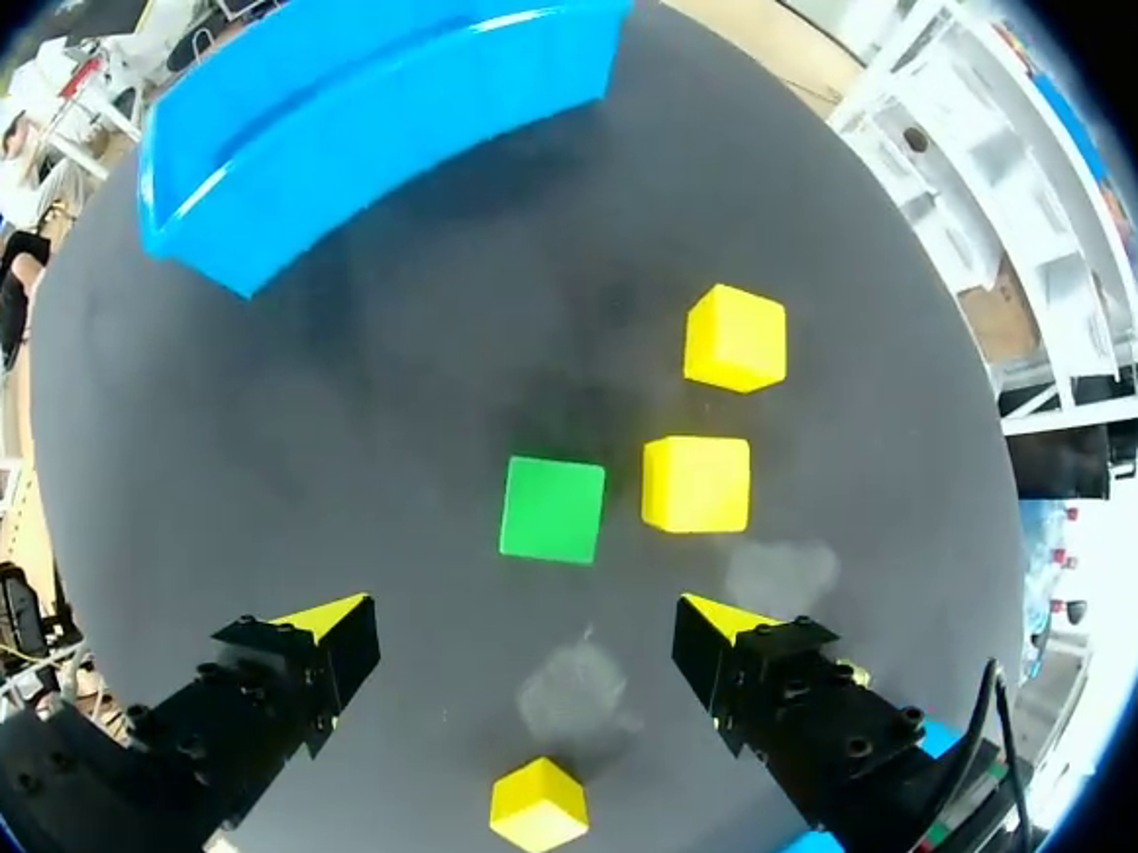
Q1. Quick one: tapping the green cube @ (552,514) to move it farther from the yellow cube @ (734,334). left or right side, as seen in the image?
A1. right

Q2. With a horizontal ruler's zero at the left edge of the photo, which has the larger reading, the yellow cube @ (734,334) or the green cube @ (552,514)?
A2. the yellow cube

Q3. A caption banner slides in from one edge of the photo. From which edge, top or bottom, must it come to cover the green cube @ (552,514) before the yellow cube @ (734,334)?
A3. bottom

